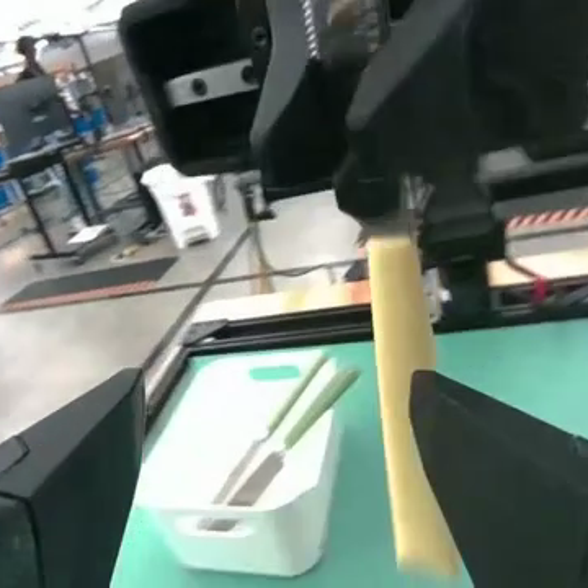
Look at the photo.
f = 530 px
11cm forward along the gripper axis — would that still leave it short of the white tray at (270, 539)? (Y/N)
Y
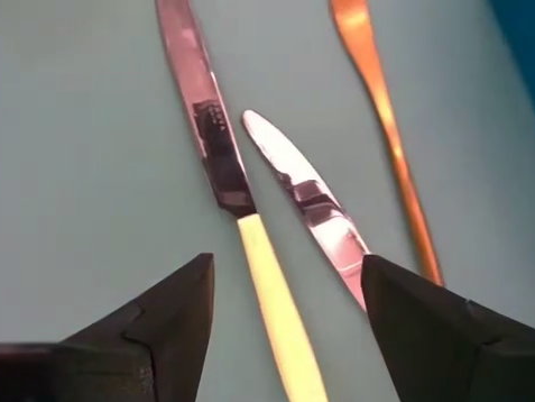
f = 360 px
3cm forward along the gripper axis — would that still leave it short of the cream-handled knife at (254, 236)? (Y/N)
Y
